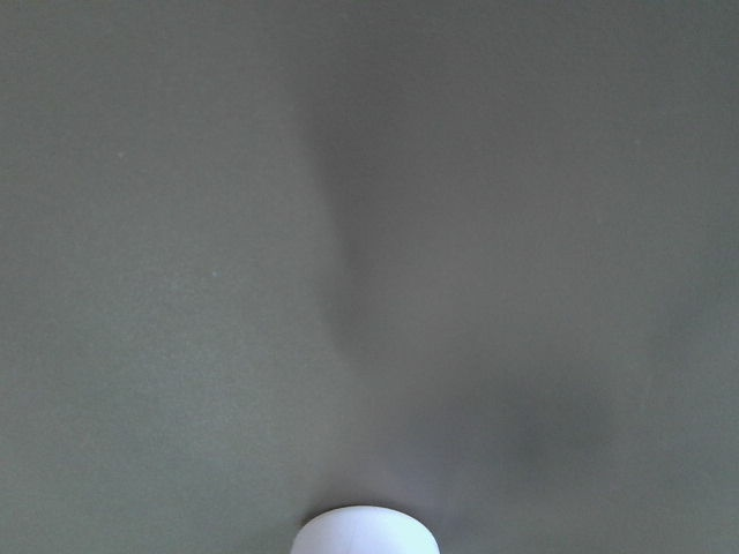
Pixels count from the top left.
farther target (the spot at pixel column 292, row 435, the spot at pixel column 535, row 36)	the spot at pixel column 292, row 435
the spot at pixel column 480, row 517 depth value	202 millimeters
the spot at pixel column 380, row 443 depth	179 millimeters
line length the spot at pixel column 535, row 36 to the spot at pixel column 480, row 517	169 millimeters
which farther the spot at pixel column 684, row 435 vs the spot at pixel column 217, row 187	the spot at pixel column 684, row 435
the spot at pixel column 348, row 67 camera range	110 millimeters
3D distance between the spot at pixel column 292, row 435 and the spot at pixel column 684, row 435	126 millimeters
